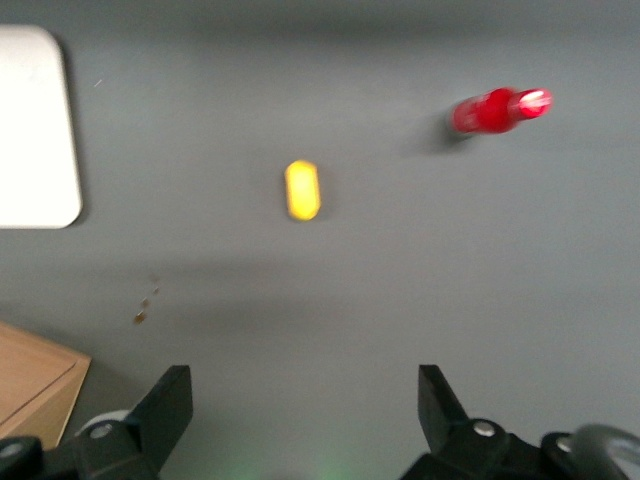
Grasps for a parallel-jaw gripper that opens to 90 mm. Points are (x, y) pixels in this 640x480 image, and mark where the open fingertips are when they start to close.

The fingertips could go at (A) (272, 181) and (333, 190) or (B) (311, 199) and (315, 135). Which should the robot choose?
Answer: A

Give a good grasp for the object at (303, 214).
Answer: [[282, 190], [324, 189]]

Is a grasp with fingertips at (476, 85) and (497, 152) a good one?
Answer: No

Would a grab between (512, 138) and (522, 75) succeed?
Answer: Yes

